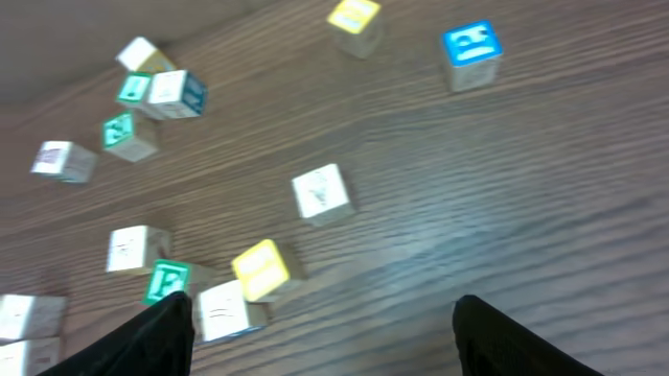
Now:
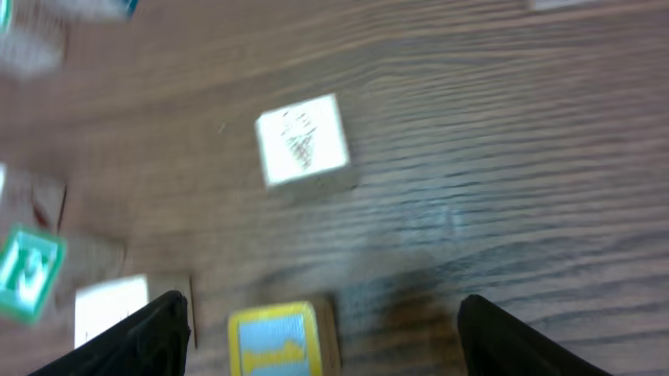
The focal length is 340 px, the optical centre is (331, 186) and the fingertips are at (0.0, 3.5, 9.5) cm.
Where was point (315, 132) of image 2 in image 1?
[327, 185]
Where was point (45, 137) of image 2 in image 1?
[154, 203]
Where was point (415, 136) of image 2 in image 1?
[389, 178]
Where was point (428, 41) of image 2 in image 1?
[392, 117]
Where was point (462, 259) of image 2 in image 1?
[425, 251]
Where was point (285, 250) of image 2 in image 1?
[316, 257]
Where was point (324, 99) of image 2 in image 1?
[330, 166]
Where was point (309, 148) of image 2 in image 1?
[325, 195]
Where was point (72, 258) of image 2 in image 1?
[192, 274]
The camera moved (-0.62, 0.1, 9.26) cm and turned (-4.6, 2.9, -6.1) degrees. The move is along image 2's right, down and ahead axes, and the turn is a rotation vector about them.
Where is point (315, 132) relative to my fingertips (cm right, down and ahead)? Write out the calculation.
In image 1: (327, 185)
Lens distortion: small
With the camera's turn undone = (327, 185) rotated by (4.6, -2.9, 6.1) degrees = (311, 156)
Parallax in y = 156 - 132 = 24 px
Pixels from centre = 156 - 186 = -30 px
Depth = (focal length * move down - pixels from centre * move ahead) / parallax = (340 * 0.1 - (-30) * 9.26) / 24 = (34 - (-277.8)) / 24 = 311.8 / 24 = 13.0 cm
Right of the camera = (x - centre x) * depth / focal length = (315 - 331) * 13.0 / 340 = -0.6 cm
Down from the camera = (y - centre y) * depth / focal length = (132 - 186) * 13.0 / 340 = -2.1 cm
Offset = (right, down, depth) - fingertips = (-0.6, -2.1, 13.0) - (0.0, 3.5, 9.5) = (-0.6, -5.6, 3.5) cm
If I closed now, would that point be between the fingertips? no
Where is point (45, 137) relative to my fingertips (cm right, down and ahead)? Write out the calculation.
In image 1: (154, 203)
Lens distortion: small
With the camera's turn undone = (154, 203) rotated by (4.6, -2.9, 6.1) degrees = (132, 155)
Parallax in x = 132 - 45 = 87 px
Pixels from centre = 132 - 331 = -199 px
Depth = (focal length * move right - pixels from centre * move ahead) / parallax = (340 * (-0.62) - (-199) * 9.26) / 87 = (-210.8 - (-1842.74)) / 87 = 1631.94 / 87 = 18.8 cm
Right of the camera ≈ -16.0 cm
Down from the camera ≈ -2.7 cm
Offset = (right, down, depth) - fingertips = (-16.0, -2.7, 18.8) - (0.0, 3.5, 9.5) = (-16.0, -6.2, 9.3) cm
If I closed now, would that point be between the fingertips? no
